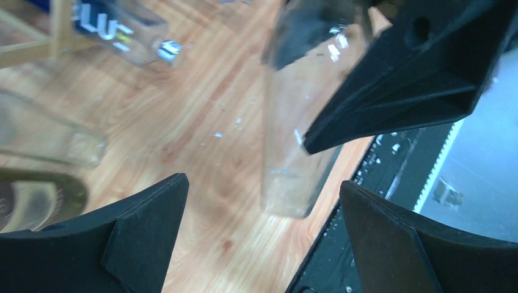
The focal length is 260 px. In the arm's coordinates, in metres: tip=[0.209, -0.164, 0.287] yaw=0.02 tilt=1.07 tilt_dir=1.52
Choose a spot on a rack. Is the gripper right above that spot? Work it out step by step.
Rack: pixel (63, 42)
Going straight down, the gripper lands at: (241, 194)
Gap right in the picture ≈ -0.232 m
Gap up in the picture ≈ 0.176 m
Picture right, in the arm's axes = (cos(yaw), sin(yaw)) = (cos(0.02), sin(0.02)) = (1.000, 0.020)
Picture up, in the arm's axes = (-sin(yaw), cos(yaw)) = (-0.020, 1.000)
Move = gap right × picture right + gap up × picture up = -0.232 × (1.000, 0.020) + 0.176 × (-0.020, 1.000) = (-0.236, 0.171) m
New position = tip + move = (0.209, -0.164) + (-0.236, 0.171) = (-0.027, 0.007) m
Distance to move = √((-0.236)² + 0.171²) = 0.291 m
Lined up (within 0.02 m)? 0.291 ≥ 0.02, so no
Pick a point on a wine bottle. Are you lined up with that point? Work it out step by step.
Wine bottle: pixel (44, 196)
Going straight down, the gripper lands at: (241, 194)
Gap right in the picture ≈ -0.219 m
Gap up in the picture ≈ -0.013 m
Picture right, in the arm's axes = (cos(yaw), sin(yaw)) = (cos(0.02), sin(0.02)) = (1.000, 0.020)
Picture up, in the arm's axes = (-sin(yaw), cos(yaw)) = (-0.020, 1.000)
Move = gap right × picture right + gap up × picture up = -0.219 × (1.000, 0.020) + (-0.013) × (-0.020, 1.000) = (-0.219, -0.017) m
New position = tip + move = (0.209, -0.164) + (-0.219, -0.017) = (-0.010, -0.181) m
Distance to move = √((-0.219)² + (-0.017)²) = 0.220 m
Lined up (within 0.02 m)? 0.220 ≥ 0.02, so no
